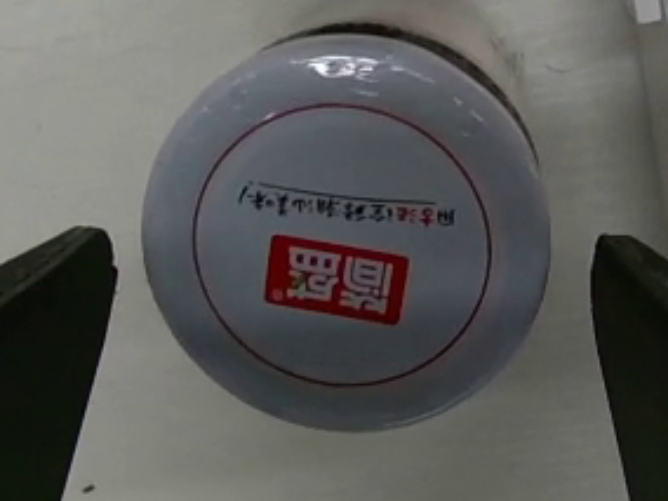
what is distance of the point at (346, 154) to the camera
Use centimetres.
approximately 13.2 centimetres

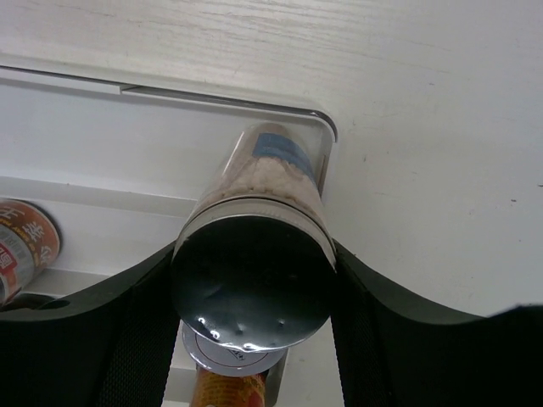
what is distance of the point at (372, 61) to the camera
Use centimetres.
approximately 22.5 centimetres

